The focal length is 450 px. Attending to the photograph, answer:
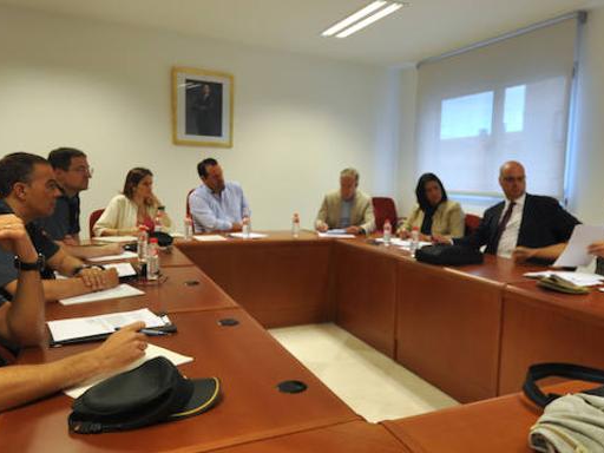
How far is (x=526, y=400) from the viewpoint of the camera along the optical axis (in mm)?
1006

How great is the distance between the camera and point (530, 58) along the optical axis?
4.27 m

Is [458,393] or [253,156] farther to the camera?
[253,156]

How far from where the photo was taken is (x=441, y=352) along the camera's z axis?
2574 mm

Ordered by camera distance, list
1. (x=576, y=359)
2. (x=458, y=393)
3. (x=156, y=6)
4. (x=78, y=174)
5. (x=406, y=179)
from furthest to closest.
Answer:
(x=406, y=179) > (x=156, y=6) > (x=78, y=174) > (x=458, y=393) > (x=576, y=359)

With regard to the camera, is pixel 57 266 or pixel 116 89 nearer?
pixel 57 266

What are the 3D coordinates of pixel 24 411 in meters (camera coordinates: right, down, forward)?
(-0.57, 0.38, 0.93)

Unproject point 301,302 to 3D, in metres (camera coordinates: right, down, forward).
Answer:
(-0.01, 0.61, 3.66)

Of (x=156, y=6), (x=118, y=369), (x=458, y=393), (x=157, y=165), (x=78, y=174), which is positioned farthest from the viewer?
(x=157, y=165)

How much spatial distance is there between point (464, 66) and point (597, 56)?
55.5 inches

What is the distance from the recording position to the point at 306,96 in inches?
217

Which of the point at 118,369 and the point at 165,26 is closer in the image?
the point at 118,369

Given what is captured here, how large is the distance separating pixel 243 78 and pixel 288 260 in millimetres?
2569

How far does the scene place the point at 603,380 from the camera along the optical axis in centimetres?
105

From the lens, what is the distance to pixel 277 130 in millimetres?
5413

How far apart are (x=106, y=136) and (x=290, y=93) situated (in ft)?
7.00

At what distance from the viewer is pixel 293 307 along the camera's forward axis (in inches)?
143

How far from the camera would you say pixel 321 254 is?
3.66m

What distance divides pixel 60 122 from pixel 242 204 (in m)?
1.94

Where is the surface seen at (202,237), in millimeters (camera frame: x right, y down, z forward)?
(-792, 89, 3597)

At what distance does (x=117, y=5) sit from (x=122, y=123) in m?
1.14

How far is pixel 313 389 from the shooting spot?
3.47ft

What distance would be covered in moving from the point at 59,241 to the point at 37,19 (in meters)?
2.53
